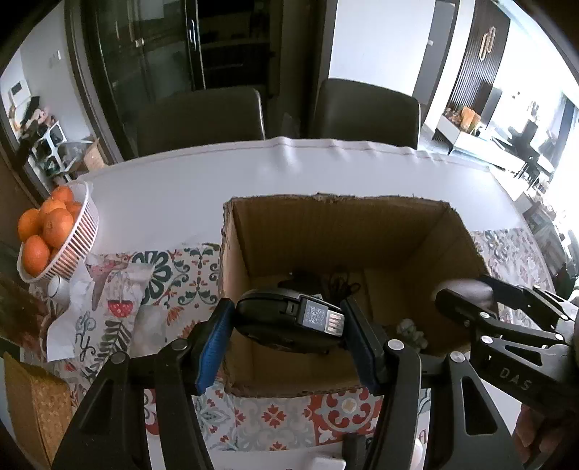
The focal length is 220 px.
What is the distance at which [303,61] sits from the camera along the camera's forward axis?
1035 mm

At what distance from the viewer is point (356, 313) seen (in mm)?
95

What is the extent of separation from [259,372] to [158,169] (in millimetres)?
462

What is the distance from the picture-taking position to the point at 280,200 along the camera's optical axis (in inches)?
6.77

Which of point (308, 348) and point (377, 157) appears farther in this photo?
point (377, 157)

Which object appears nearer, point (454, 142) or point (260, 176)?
point (260, 176)

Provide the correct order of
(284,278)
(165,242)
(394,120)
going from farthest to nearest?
(394,120), (165,242), (284,278)

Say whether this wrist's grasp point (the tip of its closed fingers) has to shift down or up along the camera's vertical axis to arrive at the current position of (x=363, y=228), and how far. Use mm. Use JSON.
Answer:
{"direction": "up", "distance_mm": 52}

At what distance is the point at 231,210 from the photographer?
171 mm

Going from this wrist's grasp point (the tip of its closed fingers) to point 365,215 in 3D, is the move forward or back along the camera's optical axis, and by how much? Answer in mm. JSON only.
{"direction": "forward", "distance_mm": 64}

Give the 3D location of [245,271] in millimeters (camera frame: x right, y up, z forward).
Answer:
(-47, -29, 247)

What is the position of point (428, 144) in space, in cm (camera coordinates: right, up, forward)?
(166.5, 118.9, 203.3)

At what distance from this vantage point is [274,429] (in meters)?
0.20

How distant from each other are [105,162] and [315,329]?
6.072 feet

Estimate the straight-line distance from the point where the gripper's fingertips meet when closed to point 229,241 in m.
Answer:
0.06

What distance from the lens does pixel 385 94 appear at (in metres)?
0.55

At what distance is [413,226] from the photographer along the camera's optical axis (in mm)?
214

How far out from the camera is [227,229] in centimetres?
16.0

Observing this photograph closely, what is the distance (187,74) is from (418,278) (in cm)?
147.8

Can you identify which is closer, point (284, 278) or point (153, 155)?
point (284, 278)

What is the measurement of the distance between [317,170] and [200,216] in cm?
24.5

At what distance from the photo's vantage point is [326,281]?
28.0cm

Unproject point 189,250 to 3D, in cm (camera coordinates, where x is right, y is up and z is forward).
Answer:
(-15.1, -0.7, 32.0)

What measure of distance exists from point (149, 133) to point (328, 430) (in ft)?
2.38

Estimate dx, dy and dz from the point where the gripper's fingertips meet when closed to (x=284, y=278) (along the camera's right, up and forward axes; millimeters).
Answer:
(-3, -8, 152)

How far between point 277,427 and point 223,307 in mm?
209

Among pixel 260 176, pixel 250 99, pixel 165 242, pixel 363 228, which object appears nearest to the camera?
pixel 363 228
